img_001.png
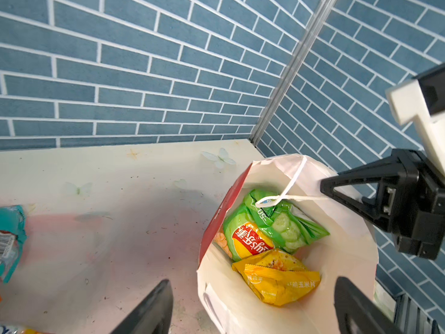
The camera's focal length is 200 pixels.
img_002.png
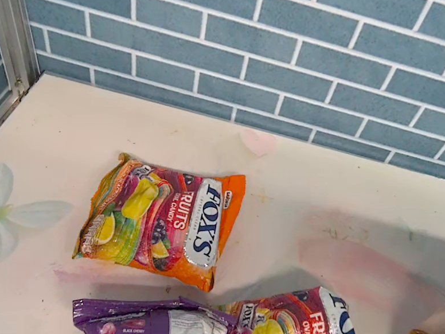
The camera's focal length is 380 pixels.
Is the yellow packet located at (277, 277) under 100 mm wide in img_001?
yes
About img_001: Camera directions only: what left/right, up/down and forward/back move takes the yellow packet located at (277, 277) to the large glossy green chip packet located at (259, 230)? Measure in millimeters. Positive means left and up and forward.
[28, 64, 14]
